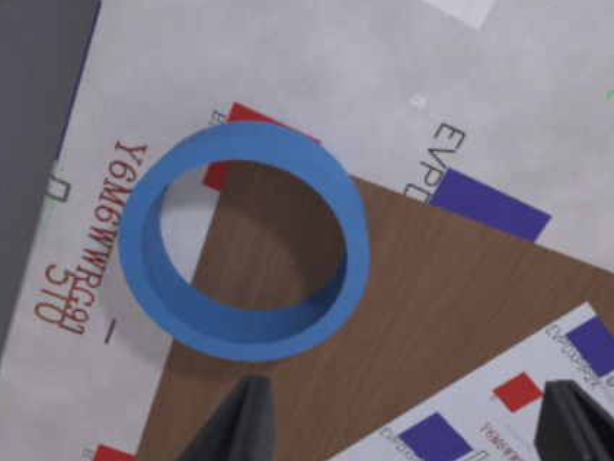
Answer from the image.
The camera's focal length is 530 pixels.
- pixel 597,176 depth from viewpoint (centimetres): 19.9
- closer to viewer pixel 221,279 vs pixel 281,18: pixel 281,18
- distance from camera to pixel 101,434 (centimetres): 26.7
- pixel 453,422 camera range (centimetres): 25.2
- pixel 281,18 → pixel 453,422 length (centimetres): 19.7
